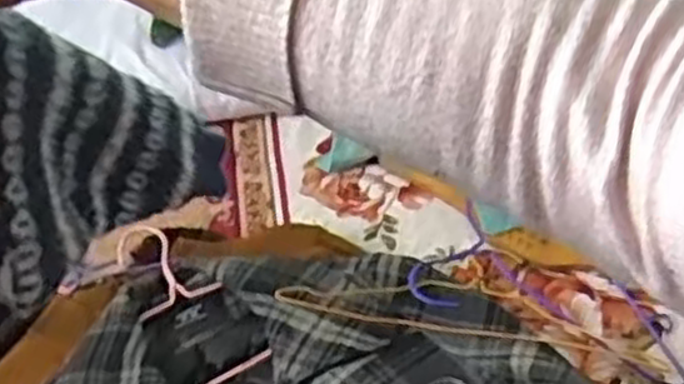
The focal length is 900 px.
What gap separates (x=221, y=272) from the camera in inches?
37.83

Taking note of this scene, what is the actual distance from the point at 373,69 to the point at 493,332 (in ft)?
1.905

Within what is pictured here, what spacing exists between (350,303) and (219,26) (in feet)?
1.942

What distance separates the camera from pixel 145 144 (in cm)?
65.5

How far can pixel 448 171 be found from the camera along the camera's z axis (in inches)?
13.17

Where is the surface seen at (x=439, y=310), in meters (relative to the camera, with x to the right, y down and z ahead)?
(0.098, 0.119, 0.892)

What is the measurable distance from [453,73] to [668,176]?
80 mm

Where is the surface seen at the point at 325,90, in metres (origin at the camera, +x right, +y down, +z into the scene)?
(-0.005, -0.036, 0.332)

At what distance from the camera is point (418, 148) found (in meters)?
0.329

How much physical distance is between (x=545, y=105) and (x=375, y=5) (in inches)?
2.60

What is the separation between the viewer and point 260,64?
0.334 m

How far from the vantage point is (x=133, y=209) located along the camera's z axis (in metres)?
0.657

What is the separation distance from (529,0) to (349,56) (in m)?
0.064

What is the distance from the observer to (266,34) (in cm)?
32.3

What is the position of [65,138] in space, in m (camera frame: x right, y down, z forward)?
(-0.153, -0.029, 0.537)

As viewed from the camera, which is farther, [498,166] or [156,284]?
[156,284]

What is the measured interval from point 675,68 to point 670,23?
1.9 cm

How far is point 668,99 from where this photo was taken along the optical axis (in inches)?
10.99

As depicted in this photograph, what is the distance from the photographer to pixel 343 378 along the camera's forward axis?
0.848 metres
